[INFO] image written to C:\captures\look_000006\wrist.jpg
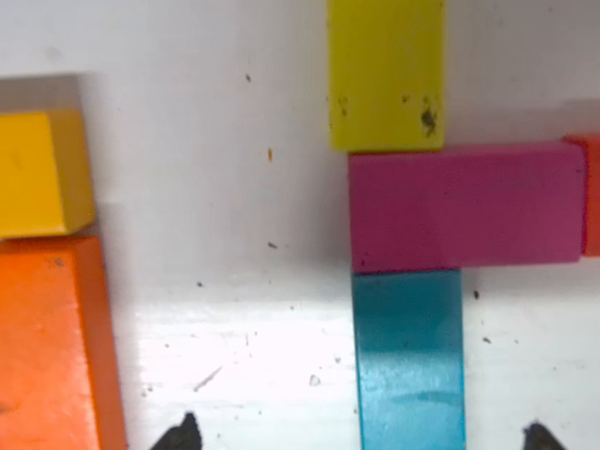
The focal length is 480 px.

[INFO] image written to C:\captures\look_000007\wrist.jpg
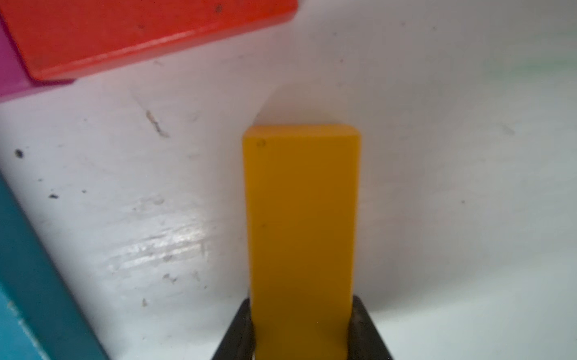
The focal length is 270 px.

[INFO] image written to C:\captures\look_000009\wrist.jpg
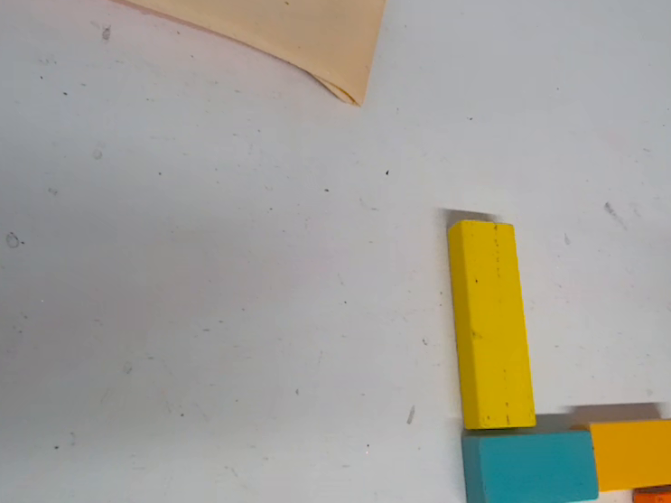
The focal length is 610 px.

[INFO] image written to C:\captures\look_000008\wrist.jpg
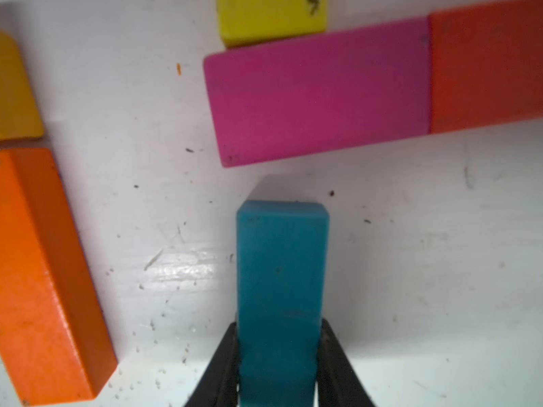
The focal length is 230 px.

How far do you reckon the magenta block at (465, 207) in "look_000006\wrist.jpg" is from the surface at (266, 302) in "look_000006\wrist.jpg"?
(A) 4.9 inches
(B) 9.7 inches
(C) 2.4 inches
C
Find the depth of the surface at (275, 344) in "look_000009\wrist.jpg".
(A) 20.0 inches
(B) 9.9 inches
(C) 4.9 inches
B
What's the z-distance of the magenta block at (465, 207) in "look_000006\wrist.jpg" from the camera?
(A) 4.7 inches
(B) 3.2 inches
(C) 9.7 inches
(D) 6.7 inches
A
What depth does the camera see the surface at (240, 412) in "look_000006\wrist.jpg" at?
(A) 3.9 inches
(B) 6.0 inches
B
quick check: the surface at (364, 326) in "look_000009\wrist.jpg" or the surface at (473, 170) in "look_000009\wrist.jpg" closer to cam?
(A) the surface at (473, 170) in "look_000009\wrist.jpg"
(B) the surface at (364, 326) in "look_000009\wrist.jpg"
B
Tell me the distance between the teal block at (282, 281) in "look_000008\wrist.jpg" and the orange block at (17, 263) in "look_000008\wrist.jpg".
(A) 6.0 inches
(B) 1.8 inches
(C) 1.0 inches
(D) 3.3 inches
D
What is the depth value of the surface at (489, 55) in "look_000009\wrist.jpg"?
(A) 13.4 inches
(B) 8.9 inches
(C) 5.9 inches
A
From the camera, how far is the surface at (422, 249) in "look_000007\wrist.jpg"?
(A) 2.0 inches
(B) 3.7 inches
B
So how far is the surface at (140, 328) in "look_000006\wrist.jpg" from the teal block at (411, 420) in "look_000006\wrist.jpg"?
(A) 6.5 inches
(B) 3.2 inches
B
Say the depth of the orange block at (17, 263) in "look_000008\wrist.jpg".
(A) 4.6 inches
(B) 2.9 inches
B
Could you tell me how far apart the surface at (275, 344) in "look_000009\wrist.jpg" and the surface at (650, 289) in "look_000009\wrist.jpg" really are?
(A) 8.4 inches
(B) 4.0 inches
A
